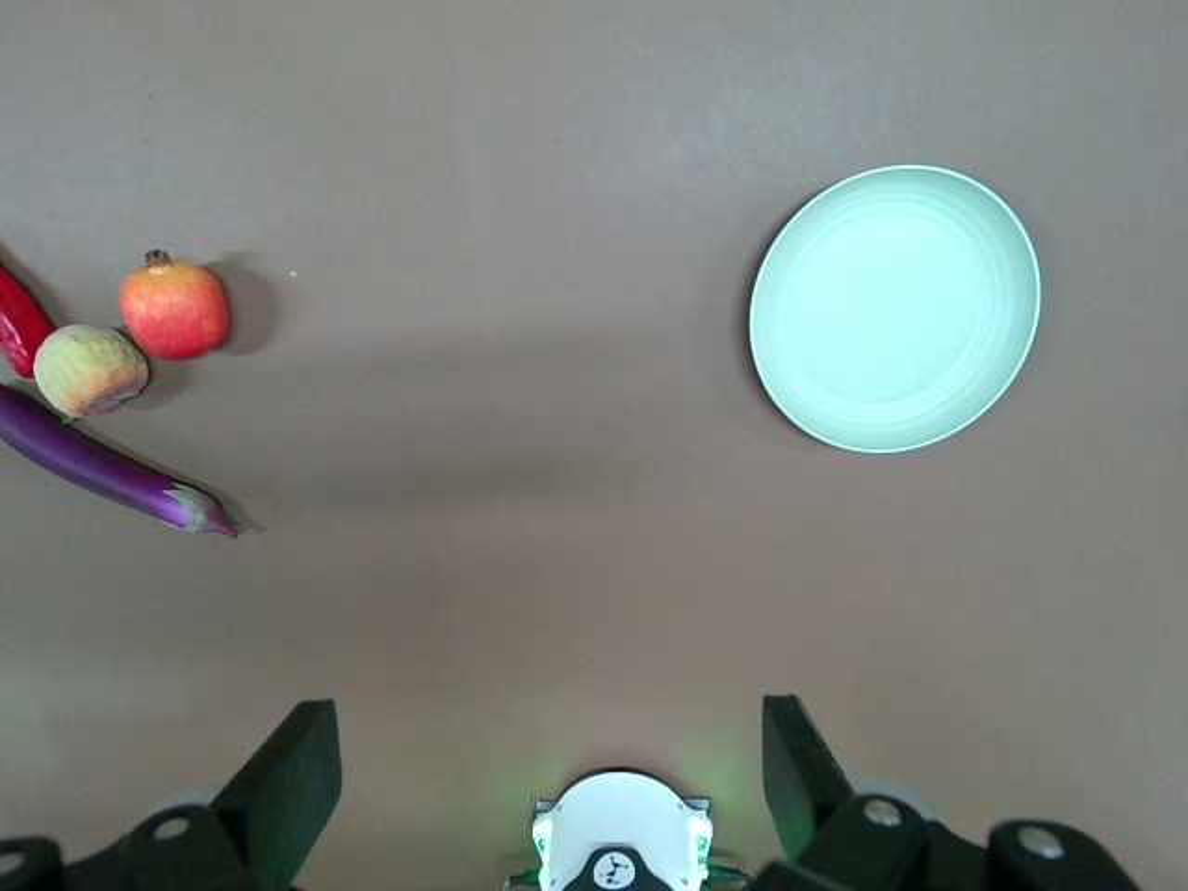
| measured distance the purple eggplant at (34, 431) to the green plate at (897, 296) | 0.745 m |
